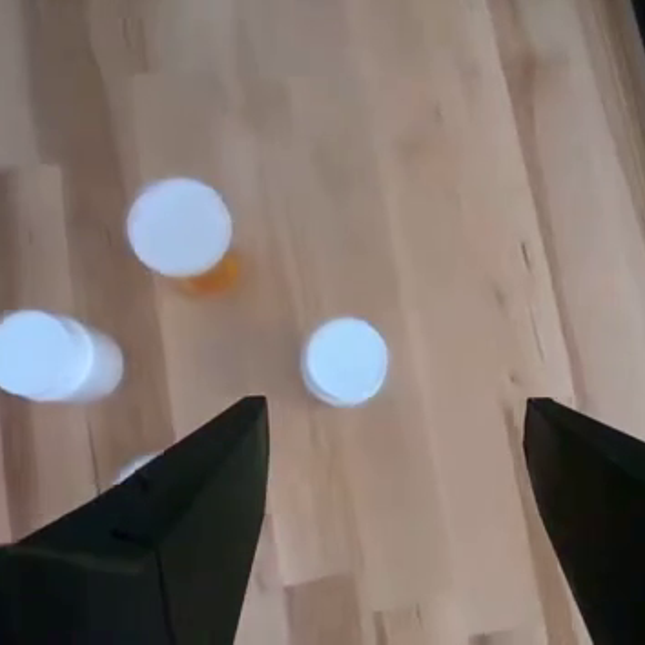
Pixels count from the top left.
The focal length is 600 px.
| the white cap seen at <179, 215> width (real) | 4.5 cm |
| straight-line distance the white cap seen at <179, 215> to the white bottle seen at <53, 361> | 8.2 cm |
